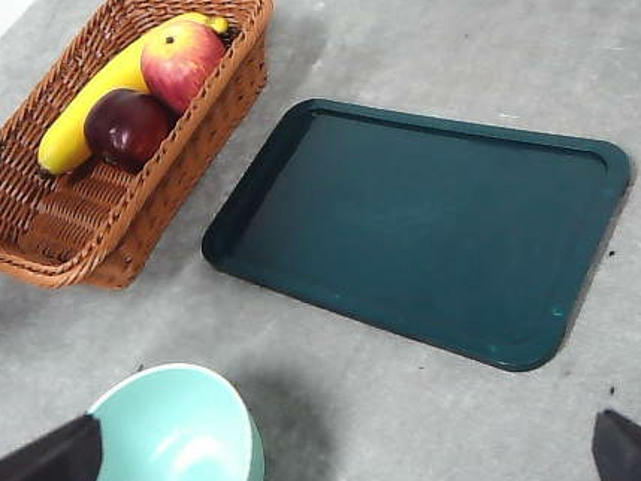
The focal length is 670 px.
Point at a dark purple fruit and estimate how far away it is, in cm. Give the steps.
Pixel: (129, 129)
Edges: (103, 159), (150, 95)
Size in the image = √((150 - 103)² + (159 - 95)²) = 79 px
Actual size ≈ 6.1 cm
Distance from the camera = focal length · actual size / size in the image = 670 · 6.1 / 79 = 51.7 cm
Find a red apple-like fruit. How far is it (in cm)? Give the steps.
Pixel: (180, 61)
Edges: (152, 94), (208, 26)
Size in the image = √((208 - 152)² + (94 - 26)²) = 88 px
Actual size ≈ 7.0 cm
Distance from the camera = focal length · actual size / size in the image = 670 · 7.0 / 88 = 53.3 cm
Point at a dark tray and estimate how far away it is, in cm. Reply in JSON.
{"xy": [419, 229], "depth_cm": 44.6}
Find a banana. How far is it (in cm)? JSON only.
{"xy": [75, 124], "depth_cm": 54.9}
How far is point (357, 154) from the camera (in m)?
0.501
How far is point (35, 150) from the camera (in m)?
0.578
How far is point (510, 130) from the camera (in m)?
0.460
